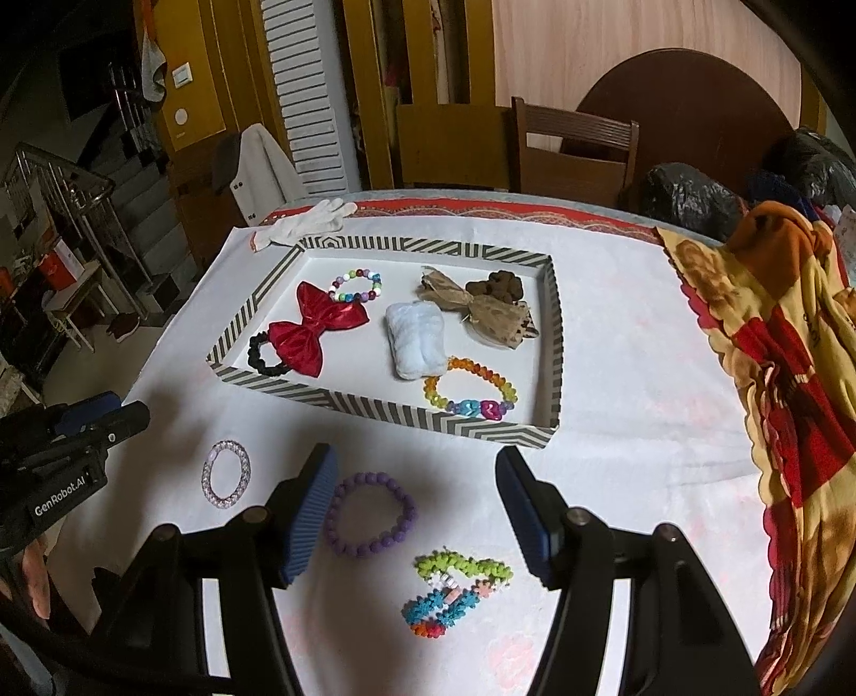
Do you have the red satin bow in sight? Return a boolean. true
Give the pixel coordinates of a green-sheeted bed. not in frame
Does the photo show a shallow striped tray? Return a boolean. true
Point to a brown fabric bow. (482, 313)
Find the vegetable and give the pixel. not in frame
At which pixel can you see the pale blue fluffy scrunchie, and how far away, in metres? (418, 342), 0.269 m
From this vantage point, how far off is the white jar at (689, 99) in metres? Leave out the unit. not found
